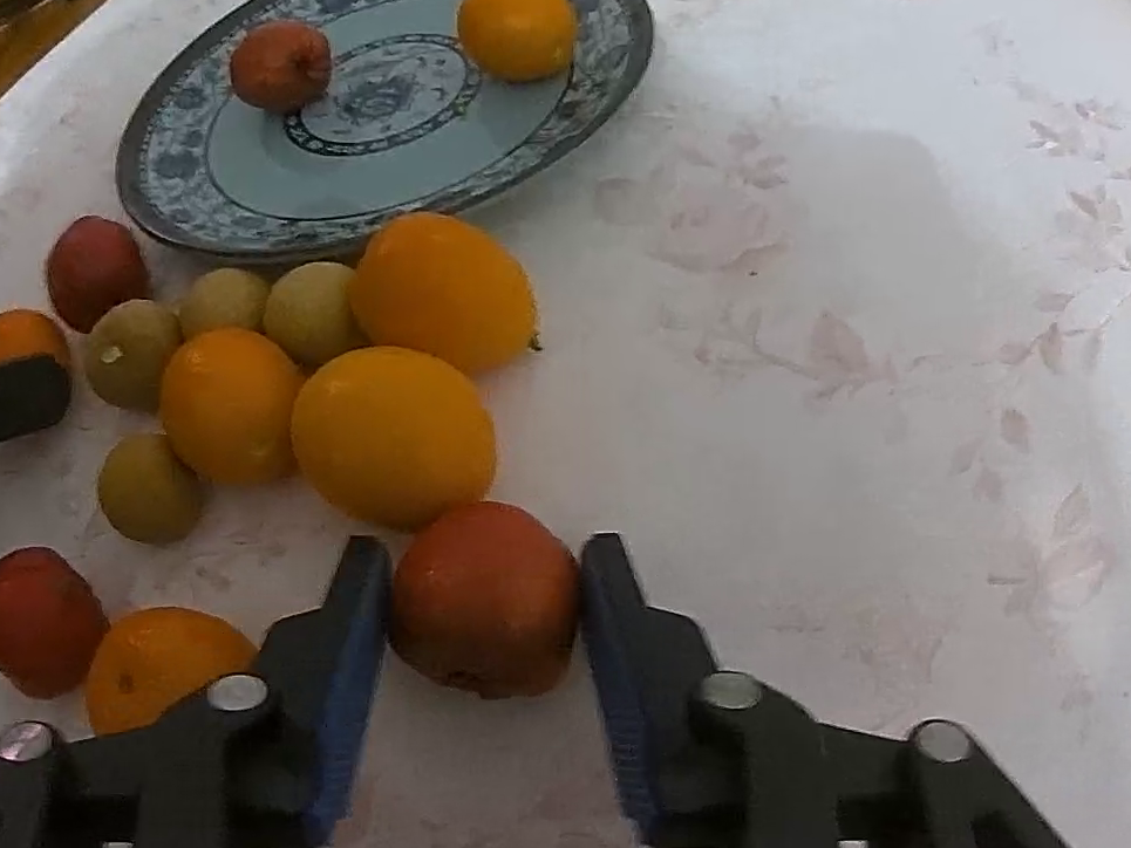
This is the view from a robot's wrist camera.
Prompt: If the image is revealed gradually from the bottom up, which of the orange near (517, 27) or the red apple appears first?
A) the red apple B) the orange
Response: A)

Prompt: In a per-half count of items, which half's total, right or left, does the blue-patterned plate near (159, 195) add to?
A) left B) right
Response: A)

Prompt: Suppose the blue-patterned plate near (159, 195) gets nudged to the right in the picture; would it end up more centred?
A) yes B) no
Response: A)

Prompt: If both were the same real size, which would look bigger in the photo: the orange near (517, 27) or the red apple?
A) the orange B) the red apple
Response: B)

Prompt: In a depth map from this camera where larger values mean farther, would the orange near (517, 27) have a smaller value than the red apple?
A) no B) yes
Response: A)

